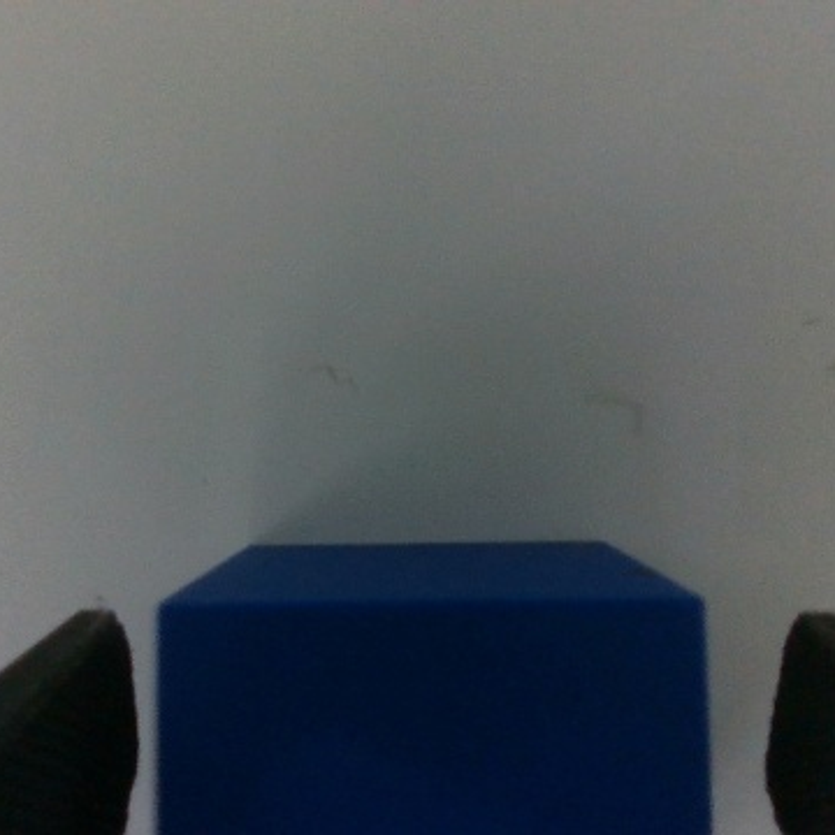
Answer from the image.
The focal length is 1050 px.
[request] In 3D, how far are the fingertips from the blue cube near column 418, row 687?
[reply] Approx. 0.5 in
